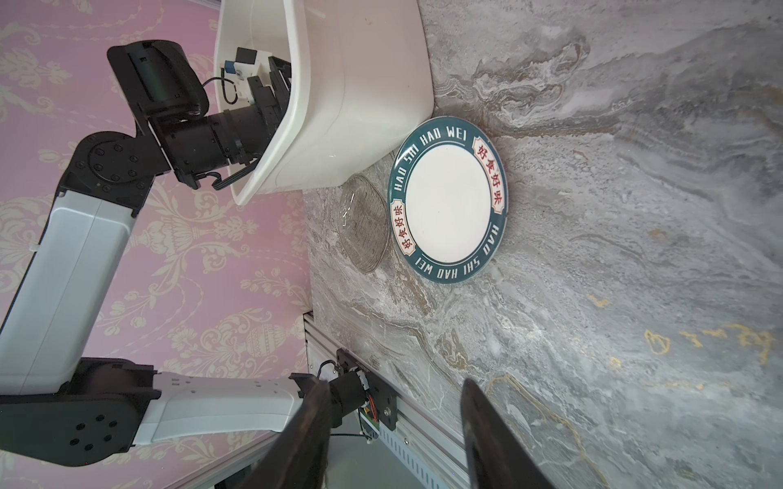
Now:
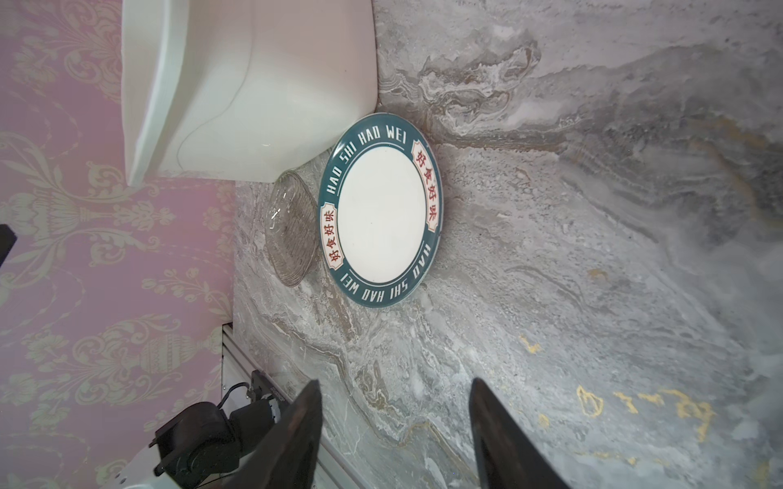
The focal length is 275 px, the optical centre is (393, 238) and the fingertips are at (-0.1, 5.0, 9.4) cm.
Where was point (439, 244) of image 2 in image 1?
[506, 223]
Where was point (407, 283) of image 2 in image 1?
[478, 260]
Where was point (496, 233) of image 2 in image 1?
[559, 209]
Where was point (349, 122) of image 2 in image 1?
[411, 128]
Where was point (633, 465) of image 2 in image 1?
[701, 389]
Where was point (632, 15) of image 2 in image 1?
[677, 4]
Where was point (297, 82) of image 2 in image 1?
[373, 106]
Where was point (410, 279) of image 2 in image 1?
[481, 256]
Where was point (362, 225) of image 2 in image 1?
[430, 214]
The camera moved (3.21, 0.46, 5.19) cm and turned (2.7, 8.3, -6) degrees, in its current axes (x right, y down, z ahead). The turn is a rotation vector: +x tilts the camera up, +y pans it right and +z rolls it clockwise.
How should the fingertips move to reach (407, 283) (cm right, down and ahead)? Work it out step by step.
In image 1: (478, 260)
Lens distortion: small
Without the rotation = (478, 260) rotated by (-2.7, -8.3, 6) degrees = (433, 279)
Parallax in x = 433 − 407 = 26 px
Pixels from centre = 433 − 393 = 40 px
Depth = (focal length × move right − pixels from centre × move ahead) / parallax = (275 × 3.21 − 40 × 5.19) / 26 = (882.75 − 207.6) / 26 = 675.15 / 26 = 26.0 cm
Right of the camera ≈ 1.3 cm
Down from the camera ≈ 4.0 cm
Offset = (right, down, depth) − fingertips = (1.3, 4.0, 26.0) − (-0.1, 5.0, 9.4) = (1.4, -1.0, 16.6) cm
Between the fingers? no
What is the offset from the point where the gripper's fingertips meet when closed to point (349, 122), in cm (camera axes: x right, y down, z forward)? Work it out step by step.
In image 1: (411, 128)
Lens distortion: small
Without the rotation = (411, 128) rotated by (-2.7, -8.3, 6) degrees = (382, 143)
Parallax in x = 382 − 349 = 33 px
Pixels from centre = 382 − 393 = -11 px
Depth = (focal length × move right − pixels from centre × move ahead) / parallax = (275 × 3.21 − (-11) × 5.19) / 33 = (882.75 − (-57.09)) / 33 = 939.84 / 33 = 28.5 cm
Right of the camera ≈ -4.6 cm
Down from the camera ≈ -11.2 cm
Offset = (right, down, depth) − fingertips = (-4.6, -11.2, 28.5) − (-0.1, 5.0, 9.4) = (-4.5, -16.2, 19.1) cm
Between the fingers? no
